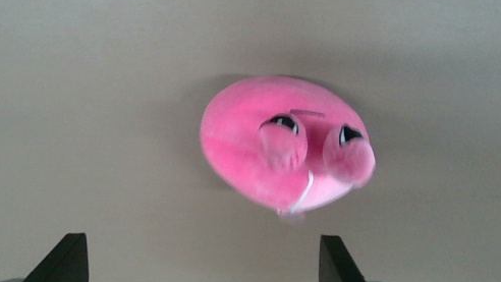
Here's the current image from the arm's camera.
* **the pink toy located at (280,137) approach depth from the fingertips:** 6.8 inches
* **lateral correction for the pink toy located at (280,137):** right
